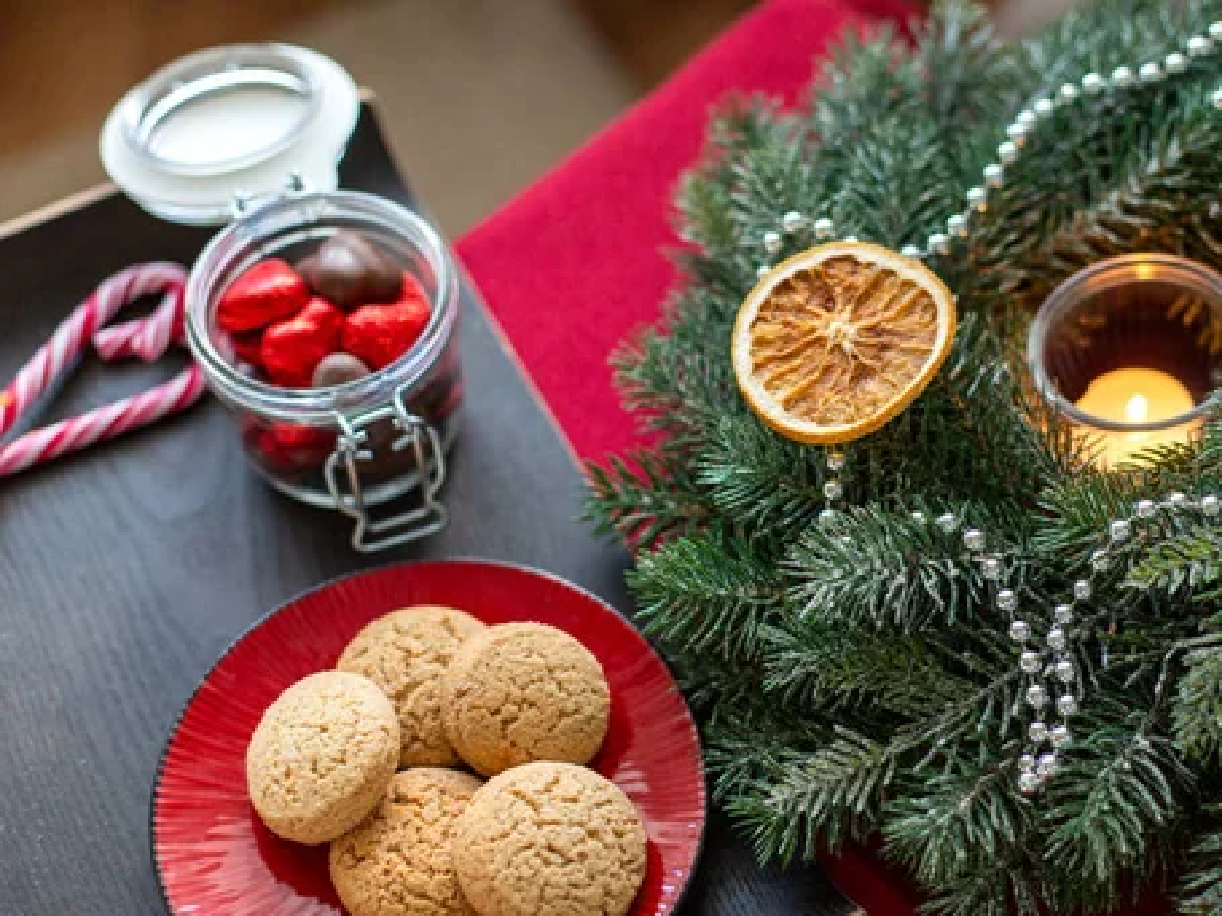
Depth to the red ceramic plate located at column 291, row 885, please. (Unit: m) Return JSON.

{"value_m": 0.811}

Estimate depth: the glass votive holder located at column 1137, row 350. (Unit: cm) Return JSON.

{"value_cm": 87.0}

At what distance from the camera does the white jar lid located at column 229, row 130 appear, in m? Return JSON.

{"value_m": 0.935}

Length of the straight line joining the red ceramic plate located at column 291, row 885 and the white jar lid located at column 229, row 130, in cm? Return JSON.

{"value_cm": 29.3}

